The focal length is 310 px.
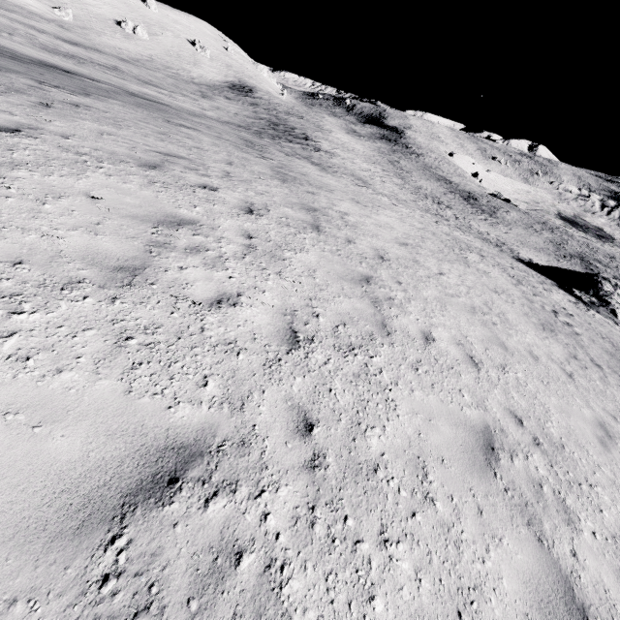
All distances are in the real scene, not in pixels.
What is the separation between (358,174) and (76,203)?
33.7 meters

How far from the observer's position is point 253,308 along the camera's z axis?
446 cm

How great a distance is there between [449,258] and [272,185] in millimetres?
8728

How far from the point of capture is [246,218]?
680cm

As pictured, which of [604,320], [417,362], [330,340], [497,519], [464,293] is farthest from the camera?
[604,320]

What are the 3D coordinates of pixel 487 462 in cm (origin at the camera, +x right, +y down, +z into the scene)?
(235, 201, 409)

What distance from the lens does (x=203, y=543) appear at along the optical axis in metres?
2.13

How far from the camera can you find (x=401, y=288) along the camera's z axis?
7984mm

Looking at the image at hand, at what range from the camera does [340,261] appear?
756cm

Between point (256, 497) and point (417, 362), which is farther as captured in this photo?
point (417, 362)

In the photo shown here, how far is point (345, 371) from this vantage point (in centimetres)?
428

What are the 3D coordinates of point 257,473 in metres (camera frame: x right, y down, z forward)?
(-0.45, 1.40, 2.66)

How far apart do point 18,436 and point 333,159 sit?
40.9m

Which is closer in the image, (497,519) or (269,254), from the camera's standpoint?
(497,519)

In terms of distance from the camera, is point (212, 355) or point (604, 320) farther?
point (604, 320)

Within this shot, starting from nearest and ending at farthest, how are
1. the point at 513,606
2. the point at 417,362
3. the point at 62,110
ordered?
the point at 513,606 → the point at 417,362 → the point at 62,110

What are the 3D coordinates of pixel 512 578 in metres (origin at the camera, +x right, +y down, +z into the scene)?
(1.93, 2.56, 2.95)

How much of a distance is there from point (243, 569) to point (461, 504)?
8.10 ft

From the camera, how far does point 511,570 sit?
301 centimetres

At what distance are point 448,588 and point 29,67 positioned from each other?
1888 cm

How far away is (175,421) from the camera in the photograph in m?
2.70

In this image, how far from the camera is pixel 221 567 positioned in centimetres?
208

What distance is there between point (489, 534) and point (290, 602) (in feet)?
7.65
